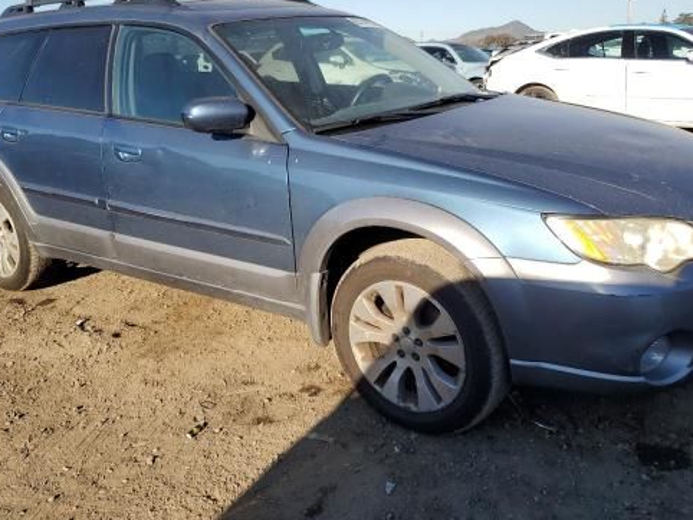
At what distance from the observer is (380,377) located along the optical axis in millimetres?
2781

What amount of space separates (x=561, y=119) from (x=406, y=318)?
4.17 ft

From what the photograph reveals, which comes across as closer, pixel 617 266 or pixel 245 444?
pixel 617 266

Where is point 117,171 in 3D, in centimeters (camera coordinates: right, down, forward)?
(-113, -43, 333)

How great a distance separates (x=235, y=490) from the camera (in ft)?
8.14

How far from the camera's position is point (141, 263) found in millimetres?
3467

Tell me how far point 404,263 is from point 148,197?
140 centimetres

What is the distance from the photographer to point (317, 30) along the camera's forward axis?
349 cm

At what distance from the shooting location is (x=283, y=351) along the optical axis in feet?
11.5

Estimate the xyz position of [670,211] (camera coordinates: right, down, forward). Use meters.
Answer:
(1.08, -0.16, 2.26)

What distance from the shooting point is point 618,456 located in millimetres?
2511

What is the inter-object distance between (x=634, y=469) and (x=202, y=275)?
78.8 inches

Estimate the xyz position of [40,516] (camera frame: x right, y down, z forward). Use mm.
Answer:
(-1073, 901, 2412)

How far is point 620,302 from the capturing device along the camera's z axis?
2164 millimetres

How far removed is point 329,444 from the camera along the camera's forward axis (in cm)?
270

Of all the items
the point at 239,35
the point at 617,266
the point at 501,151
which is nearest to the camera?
the point at 617,266

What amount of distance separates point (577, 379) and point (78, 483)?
1.87 metres

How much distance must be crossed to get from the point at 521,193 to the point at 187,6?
206 cm

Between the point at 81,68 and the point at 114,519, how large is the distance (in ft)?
7.75

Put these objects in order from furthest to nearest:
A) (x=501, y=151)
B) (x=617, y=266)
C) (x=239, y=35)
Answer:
(x=239, y=35), (x=501, y=151), (x=617, y=266)

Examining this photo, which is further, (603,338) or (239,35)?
(239,35)

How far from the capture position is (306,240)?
2762mm
